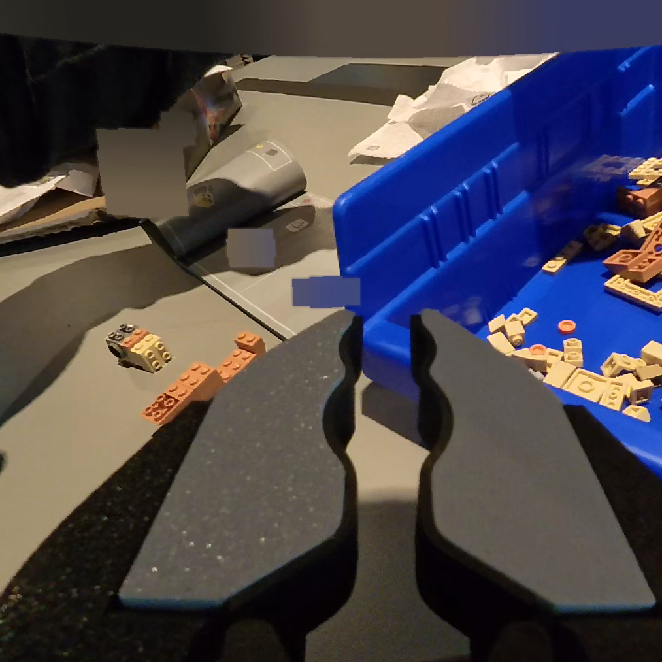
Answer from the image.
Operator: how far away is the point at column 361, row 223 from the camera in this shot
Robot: 20.5 cm.
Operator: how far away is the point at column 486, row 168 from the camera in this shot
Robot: 24.3 cm.
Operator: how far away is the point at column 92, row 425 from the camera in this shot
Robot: 30.8 cm.
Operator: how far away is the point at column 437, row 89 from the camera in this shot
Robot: 42.3 cm.
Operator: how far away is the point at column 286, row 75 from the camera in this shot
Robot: 87.8 cm.
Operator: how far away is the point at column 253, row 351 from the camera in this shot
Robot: 30.2 cm.
